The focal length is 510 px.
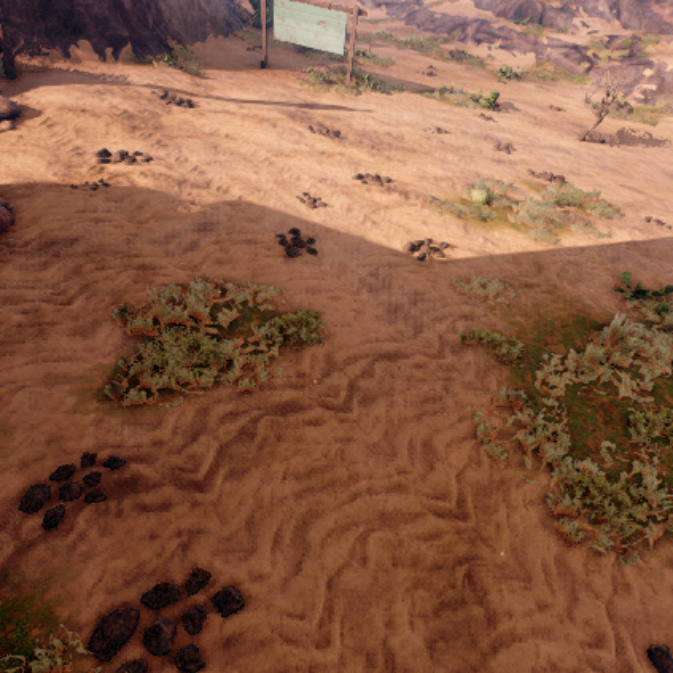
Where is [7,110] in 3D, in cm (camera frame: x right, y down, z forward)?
(-575, -403, 955)

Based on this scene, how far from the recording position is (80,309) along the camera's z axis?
5524mm

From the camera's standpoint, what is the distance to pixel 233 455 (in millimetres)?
4273

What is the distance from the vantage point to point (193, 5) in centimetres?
1833

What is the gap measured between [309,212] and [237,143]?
324 centimetres

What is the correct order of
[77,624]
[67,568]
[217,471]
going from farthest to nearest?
[217,471] > [67,568] > [77,624]

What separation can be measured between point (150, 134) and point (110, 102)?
1461 mm

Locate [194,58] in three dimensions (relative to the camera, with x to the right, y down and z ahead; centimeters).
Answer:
(-424, -856, 1580)

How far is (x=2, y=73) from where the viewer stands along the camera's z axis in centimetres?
1112

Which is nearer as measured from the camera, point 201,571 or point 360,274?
point 201,571

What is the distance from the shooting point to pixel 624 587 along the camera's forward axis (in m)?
3.66

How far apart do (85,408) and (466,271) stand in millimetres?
5007

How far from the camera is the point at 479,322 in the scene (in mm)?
6155

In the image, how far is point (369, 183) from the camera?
368 inches

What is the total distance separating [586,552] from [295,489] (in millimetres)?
2316

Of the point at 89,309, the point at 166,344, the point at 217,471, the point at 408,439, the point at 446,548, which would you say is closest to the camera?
the point at 446,548

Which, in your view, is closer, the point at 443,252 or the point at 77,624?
the point at 77,624

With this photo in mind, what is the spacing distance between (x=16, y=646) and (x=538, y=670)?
120 inches

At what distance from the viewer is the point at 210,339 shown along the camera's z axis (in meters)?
5.13

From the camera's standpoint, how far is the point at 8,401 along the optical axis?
4.50 metres

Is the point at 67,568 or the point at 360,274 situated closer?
the point at 67,568

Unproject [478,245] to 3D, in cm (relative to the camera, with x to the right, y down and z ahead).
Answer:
(230, -147, 792)

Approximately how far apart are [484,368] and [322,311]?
6.41ft
